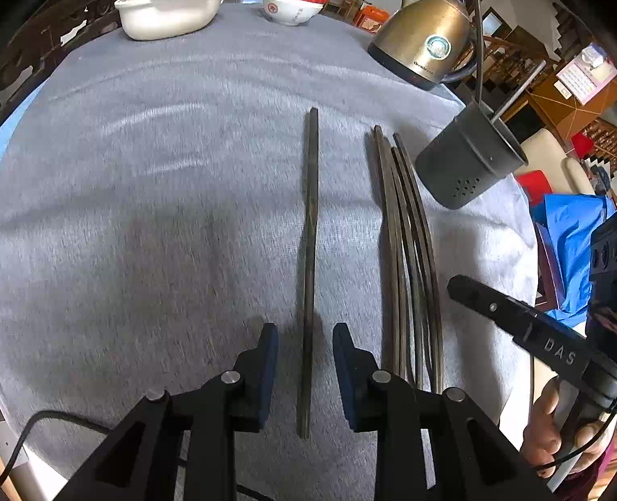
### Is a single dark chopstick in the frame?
Yes.

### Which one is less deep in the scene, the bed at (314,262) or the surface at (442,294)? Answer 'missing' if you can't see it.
missing

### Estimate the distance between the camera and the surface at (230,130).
Its depth is about 0.172 m.

